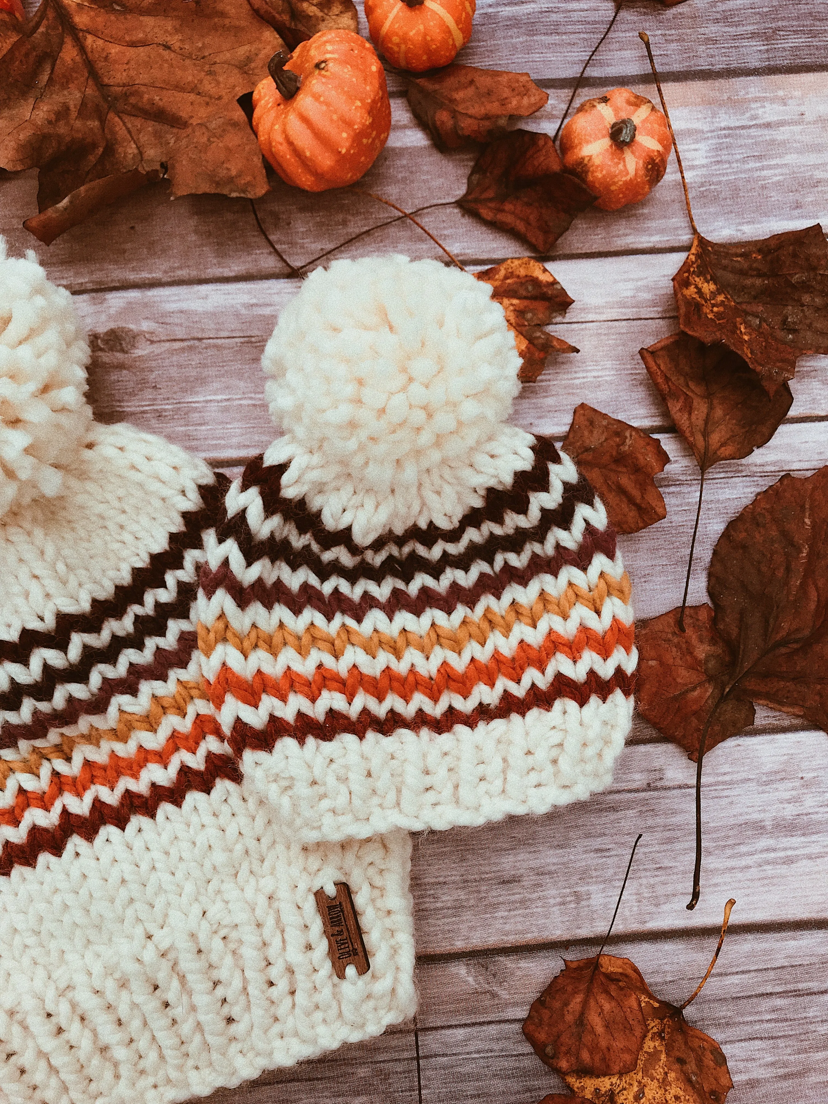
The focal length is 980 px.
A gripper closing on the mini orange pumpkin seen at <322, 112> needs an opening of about 6.0 cm.
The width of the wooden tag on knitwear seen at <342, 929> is 1.5 cm.
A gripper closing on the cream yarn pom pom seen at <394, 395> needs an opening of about 9.7 cm.
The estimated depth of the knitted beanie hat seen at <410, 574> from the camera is 39.2 cm.
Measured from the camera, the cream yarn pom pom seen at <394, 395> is 34.6 cm away.
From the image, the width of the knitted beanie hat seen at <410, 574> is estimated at 16.8 cm.
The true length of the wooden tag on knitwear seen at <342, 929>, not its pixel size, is 3.9 cm.
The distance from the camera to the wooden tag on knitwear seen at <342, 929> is 41.2 cm.
